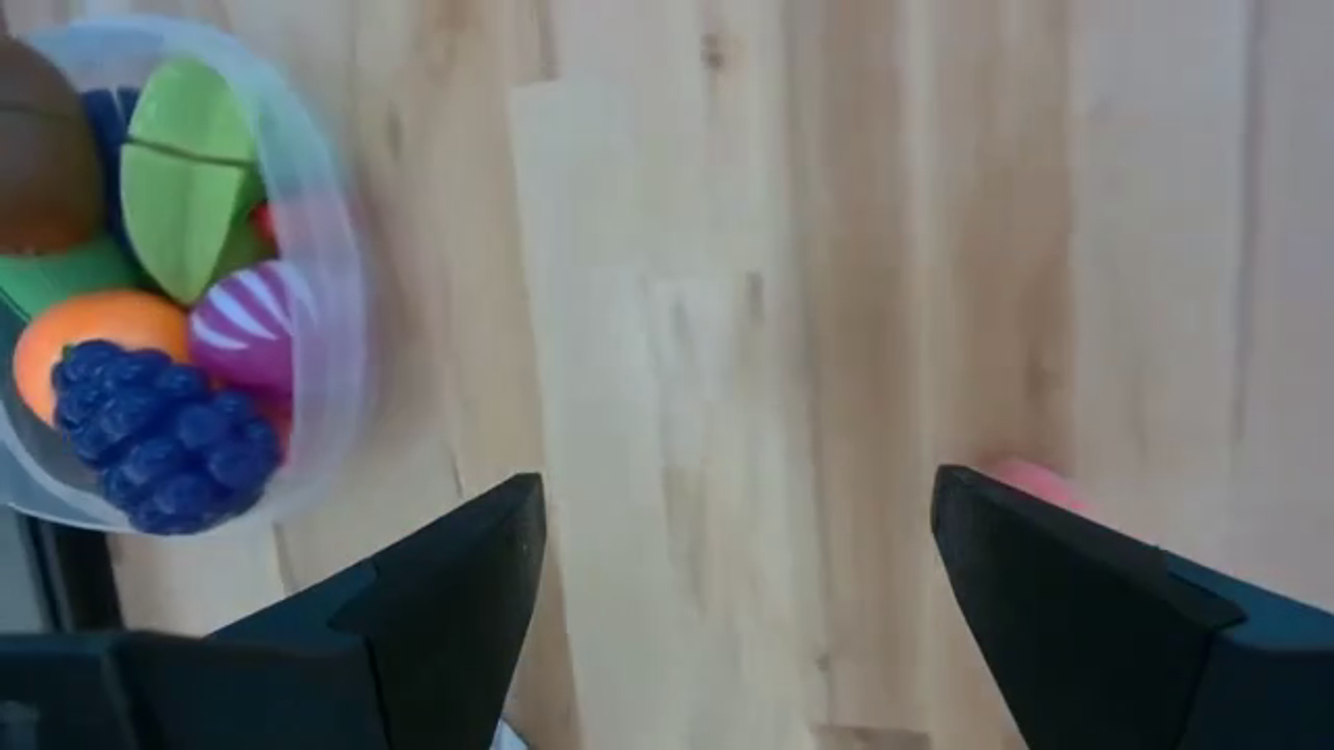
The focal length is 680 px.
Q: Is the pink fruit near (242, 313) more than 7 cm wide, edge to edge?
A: No
